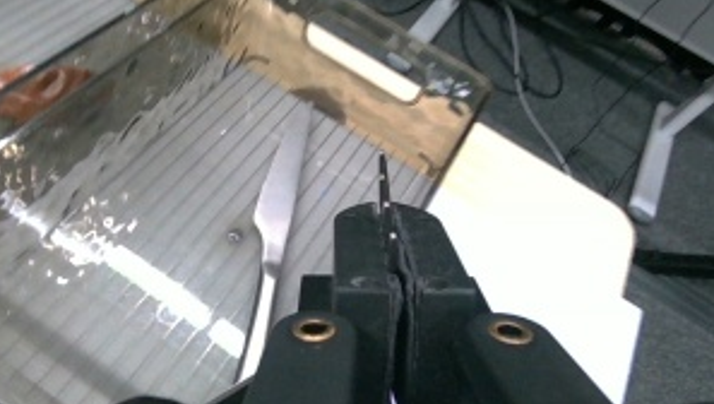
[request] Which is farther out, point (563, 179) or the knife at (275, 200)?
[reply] point (563, 179)
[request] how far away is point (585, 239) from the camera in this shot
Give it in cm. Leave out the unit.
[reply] 35.2
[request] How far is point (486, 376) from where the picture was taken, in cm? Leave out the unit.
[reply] 6.3
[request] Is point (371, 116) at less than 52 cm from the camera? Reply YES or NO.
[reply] YES
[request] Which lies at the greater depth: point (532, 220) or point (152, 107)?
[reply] point (532, 220)
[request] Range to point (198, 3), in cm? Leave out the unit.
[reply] 28.3
